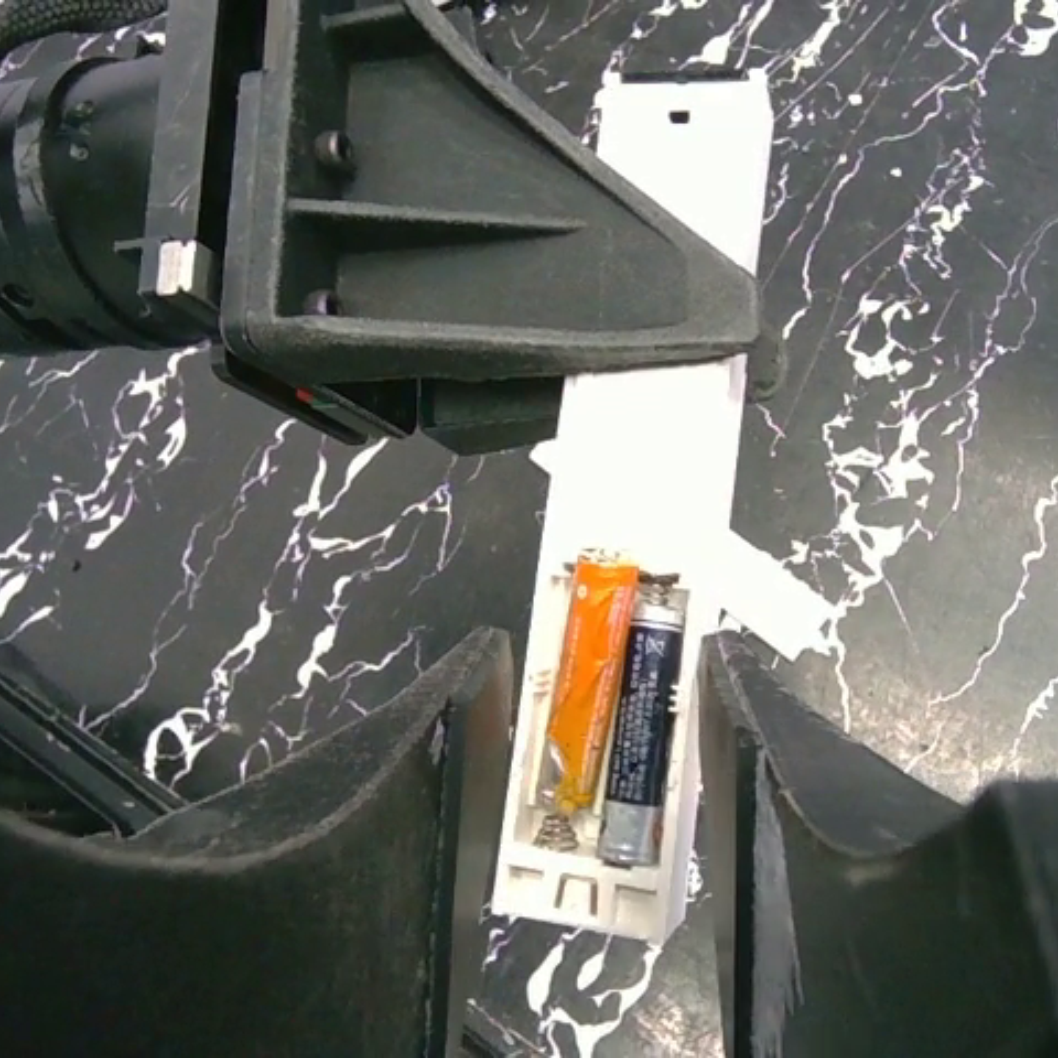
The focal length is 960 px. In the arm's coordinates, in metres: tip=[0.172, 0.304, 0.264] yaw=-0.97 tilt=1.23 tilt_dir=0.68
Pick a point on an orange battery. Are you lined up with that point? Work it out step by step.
Orange battery: pixel (605, 574)
Spot straight below the gripper: (606, 658)
Offset right in the image ≈ 0.001 m
Offset up in the image ≈ 0.014 m
Image right, in the arm's axes = (cos(yaw), sin(yaw)) = (cos(-0.97), sin(-0.97)) = (0.565, -0.825)
Image up, in the arm's axes = (-sin(yaw), cos(yaw)) = (0.825, 0.565)
Move = offset right × image right + offset up × image up = 0.001 × (0.565, -0.825) + 0.014 × (0.825, 0.565) = (0.012, 0.007) m
Goal = tip + move = (0.172, 0.304) + (0.012, 0.007) = (0.184, 0.311) m
Length of the move = √(0.012² + 0.007²) = 0.014 m
Lined up (within 0.02 m)? 0.014 < 0.02, so yes
